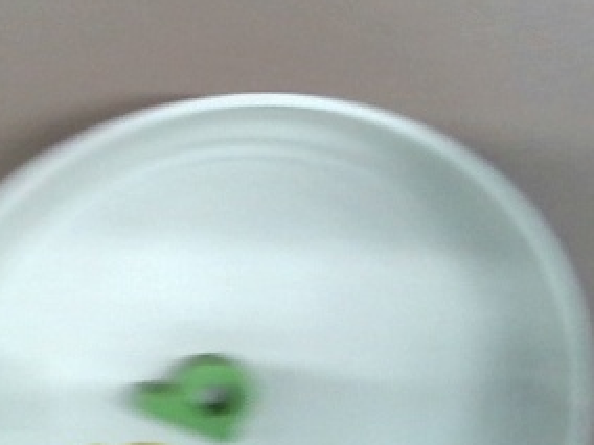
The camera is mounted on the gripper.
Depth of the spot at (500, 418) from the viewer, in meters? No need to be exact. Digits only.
0.26
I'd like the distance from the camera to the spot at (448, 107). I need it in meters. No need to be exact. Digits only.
0.24
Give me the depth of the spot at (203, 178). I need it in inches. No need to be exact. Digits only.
9
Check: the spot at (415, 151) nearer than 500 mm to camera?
Yes
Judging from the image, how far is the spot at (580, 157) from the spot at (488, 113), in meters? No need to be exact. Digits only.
0.03
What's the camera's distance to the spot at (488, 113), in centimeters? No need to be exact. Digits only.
24
